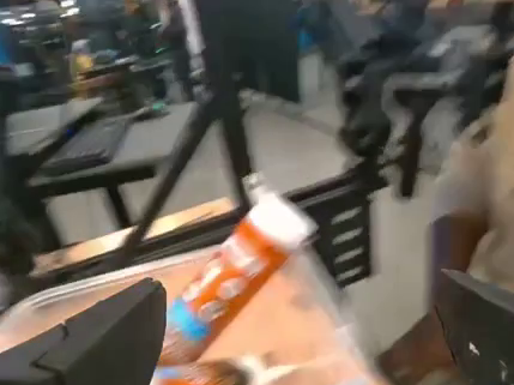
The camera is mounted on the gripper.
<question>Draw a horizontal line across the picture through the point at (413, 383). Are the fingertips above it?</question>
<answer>yes</answer>
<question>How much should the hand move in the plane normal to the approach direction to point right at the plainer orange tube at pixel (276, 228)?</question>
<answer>0.1cm to the left and 5.1cm down</answer>
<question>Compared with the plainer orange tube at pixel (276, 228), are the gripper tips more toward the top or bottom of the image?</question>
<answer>bottom</answer>
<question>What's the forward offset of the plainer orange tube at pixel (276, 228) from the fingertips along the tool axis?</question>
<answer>16.8cm</answer>
